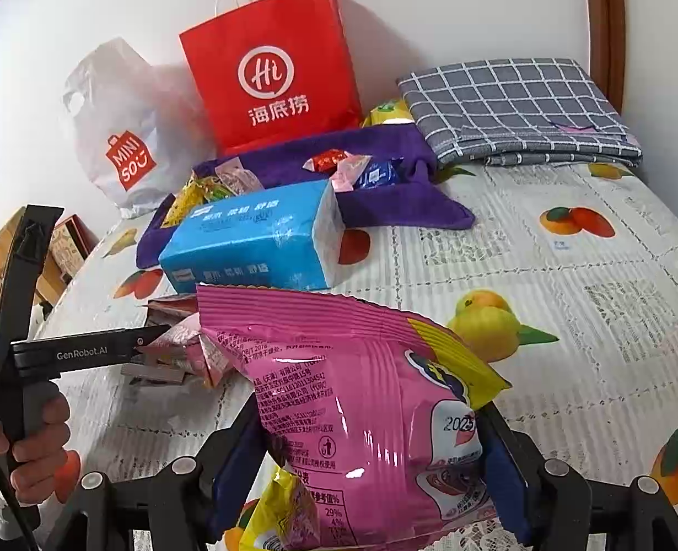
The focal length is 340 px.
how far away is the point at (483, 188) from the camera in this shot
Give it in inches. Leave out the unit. 13.4
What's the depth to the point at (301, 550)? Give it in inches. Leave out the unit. 3.0
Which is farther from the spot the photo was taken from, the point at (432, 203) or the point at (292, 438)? point at (432, 203)
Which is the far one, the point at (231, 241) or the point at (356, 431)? point at (231, 241)
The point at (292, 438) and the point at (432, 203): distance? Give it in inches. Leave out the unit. 10.2
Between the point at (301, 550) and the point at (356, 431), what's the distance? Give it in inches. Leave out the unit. 1.8
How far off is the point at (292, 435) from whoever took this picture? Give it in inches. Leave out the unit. 3.3
